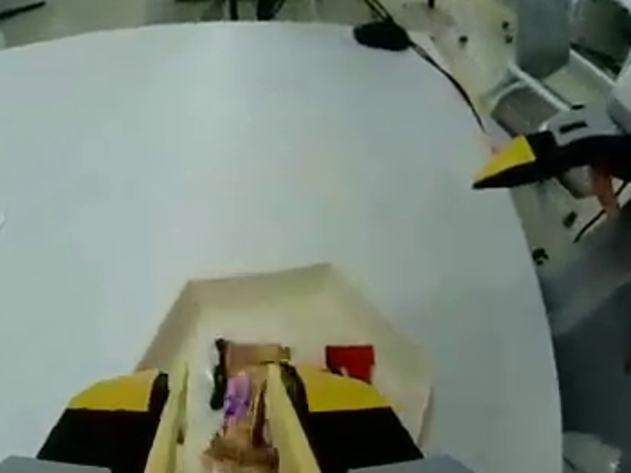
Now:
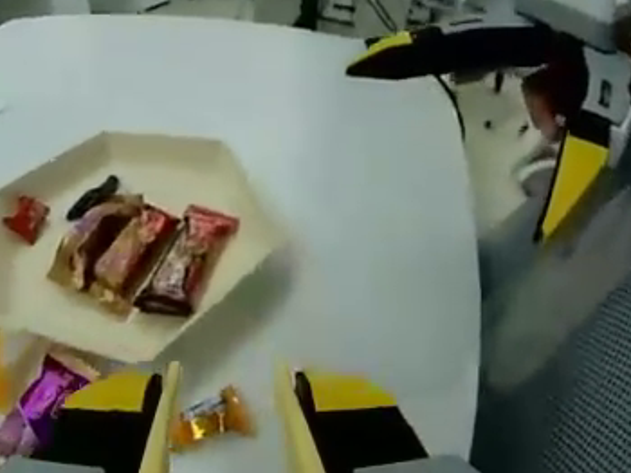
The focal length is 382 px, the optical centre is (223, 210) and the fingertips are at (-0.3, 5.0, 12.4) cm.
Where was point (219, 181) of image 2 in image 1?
[329, 304]
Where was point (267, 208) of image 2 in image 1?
[394, 326]
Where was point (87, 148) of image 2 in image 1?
[174, 311]
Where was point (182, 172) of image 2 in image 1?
[284, 301]
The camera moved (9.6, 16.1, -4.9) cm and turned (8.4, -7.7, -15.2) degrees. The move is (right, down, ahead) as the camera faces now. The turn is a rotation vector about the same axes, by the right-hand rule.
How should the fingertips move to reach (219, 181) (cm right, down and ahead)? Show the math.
In image 1: (329, 304)
Lens distortion: small
With the camera's turn undone = (329, 304) rotated by (-8.4, 7.7, 15.2) degrees = (354, 406)
Disparity in y = 406 - 181 = 225 px
Pixels from centre = 406 - 210 = 196 px
Depth = (focal length × move down - pixels from centre × move ahead) / disparity = (382 × 16.1 - 196 × (-4.9)) / 225 = (6150.2 - (-960.4)) / 225 = 7110.6 / 225 = 31.6 cm
Right of the camera = (x - centre x) × depth / focal length = (219 - 223) × 31.6 / 382 = -0.3 cm
Down from the camera = (y - centre y) × depth / focal length = (181 - 210) × 31.6 / 382 = -2.4 cm
From the fingertips = (right, down, depth) - fingertips = (-0.3, -2.4, 31.6) - (-0.3, 5.0, 12.4) = (0.0, -7.4, 19.2) cm
Between the fingers? no
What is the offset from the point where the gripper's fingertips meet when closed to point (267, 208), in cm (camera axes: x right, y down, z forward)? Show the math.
In image 1: (394, 326)
Lens distortion: too large to triangulate
Depth by eye ≈ 25.0 cm
Right of the camera = (x - centre x) × depth / focal length = (267 - 223) × 25.0 / 382 = 2.9 cm
Down from the camera = (y - centre y) × depth / focal length = (208 - 210) × 25.0 / 382 = -0.1 cm
From the fingertips = (right, down, depth) - fingertips = (2.9, -0.1, 25.0) - (-0.3, 5.0, 12.4) = (3.2, -5.1, 12.6) cm
Between the fingers? no
